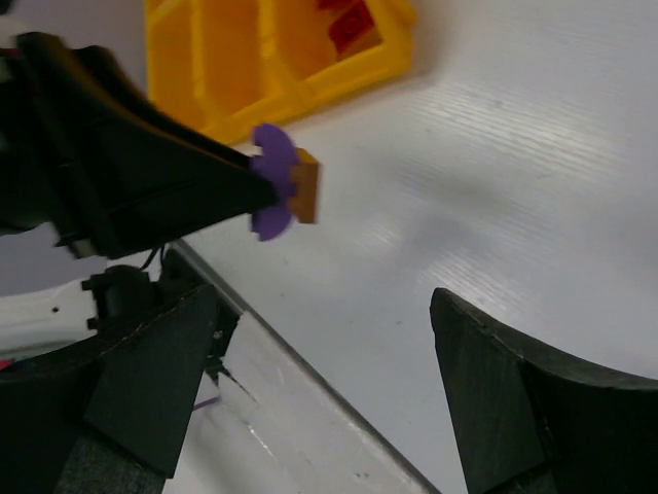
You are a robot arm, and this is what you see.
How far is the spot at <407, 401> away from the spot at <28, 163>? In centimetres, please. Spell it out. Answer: thirty-four centimetres
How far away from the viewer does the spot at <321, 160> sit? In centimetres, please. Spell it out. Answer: forty-four centimetres
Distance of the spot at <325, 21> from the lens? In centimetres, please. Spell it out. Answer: forty-three centimetres
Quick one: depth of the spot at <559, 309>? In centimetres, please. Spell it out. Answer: thirty centimetres
